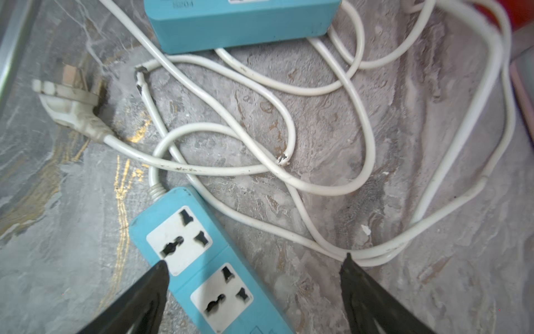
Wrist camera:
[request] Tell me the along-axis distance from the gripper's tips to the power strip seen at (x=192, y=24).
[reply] Around 10.7 centimetres to go.
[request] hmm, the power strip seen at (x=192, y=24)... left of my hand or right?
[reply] For the power strip seen at (x=192, y=24), it's left.
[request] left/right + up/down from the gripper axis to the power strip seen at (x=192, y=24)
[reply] You'd move 5.0 centimetres left and 11.3 centimetres up.
